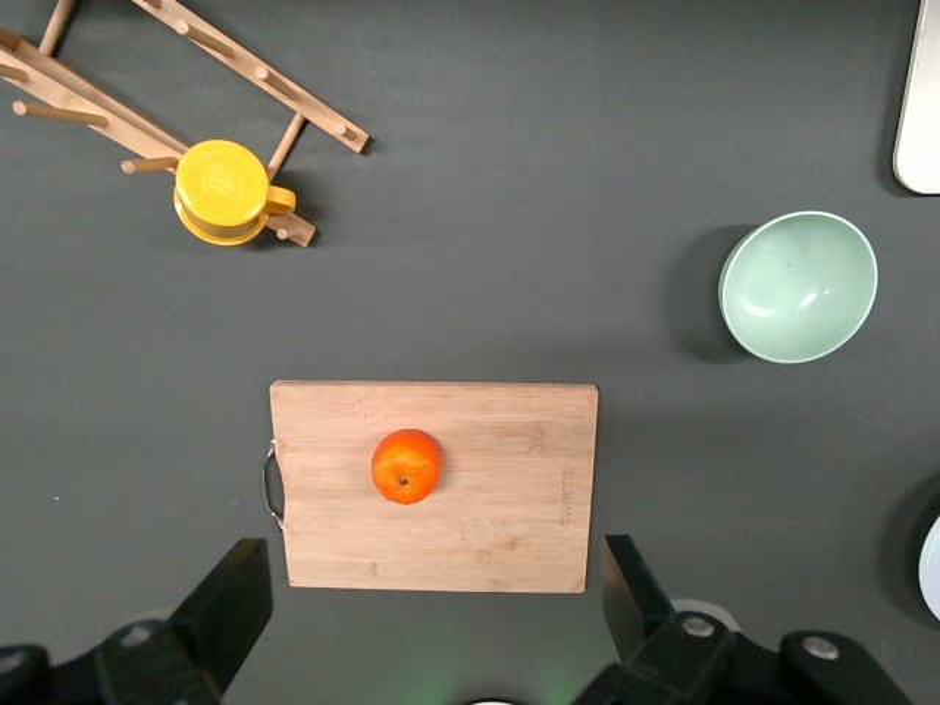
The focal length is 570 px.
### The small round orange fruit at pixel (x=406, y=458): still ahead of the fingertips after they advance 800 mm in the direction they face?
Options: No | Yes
No

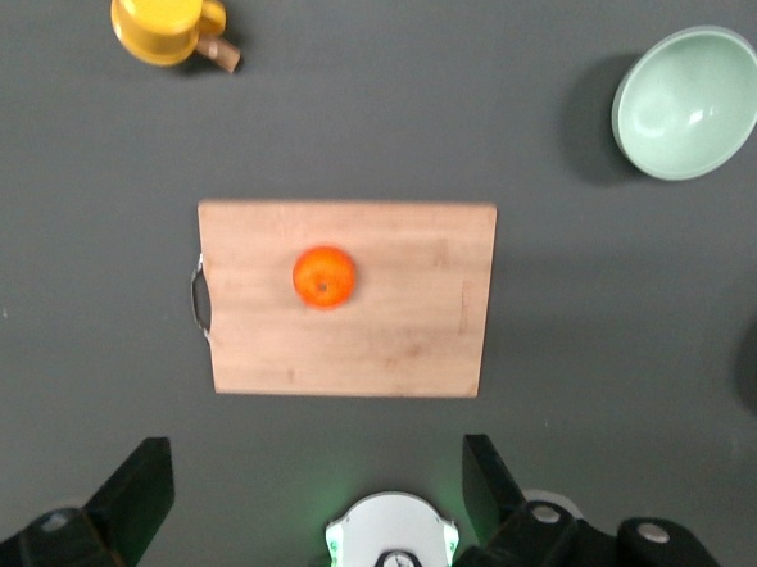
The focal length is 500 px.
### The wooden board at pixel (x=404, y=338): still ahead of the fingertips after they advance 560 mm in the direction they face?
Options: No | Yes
No

